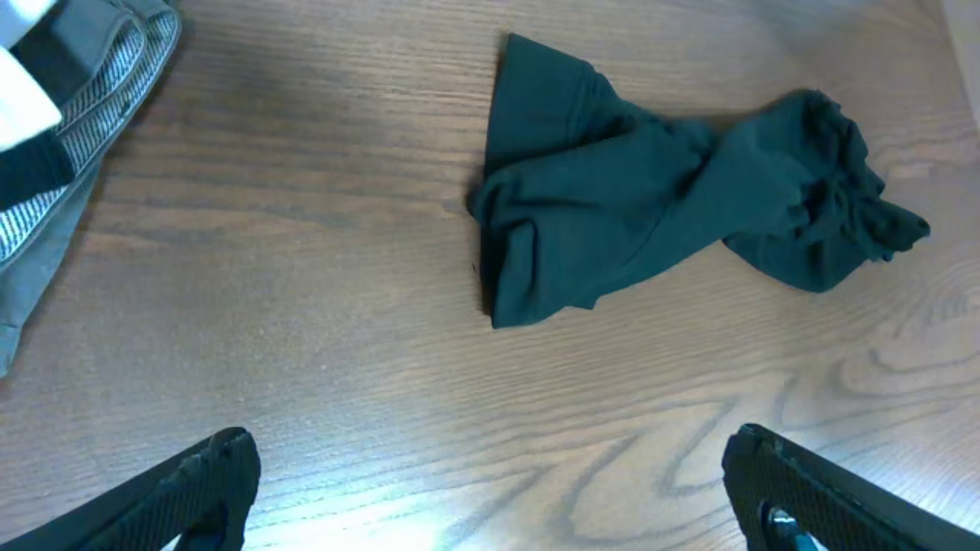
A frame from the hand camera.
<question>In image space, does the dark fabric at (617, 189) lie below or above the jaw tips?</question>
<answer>above</answer>
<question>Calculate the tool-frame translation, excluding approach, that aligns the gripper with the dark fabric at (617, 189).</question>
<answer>right: 10 centimetres, then down: 4 centimetres</answer>
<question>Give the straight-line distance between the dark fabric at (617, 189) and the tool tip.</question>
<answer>33 centimetres</answer>
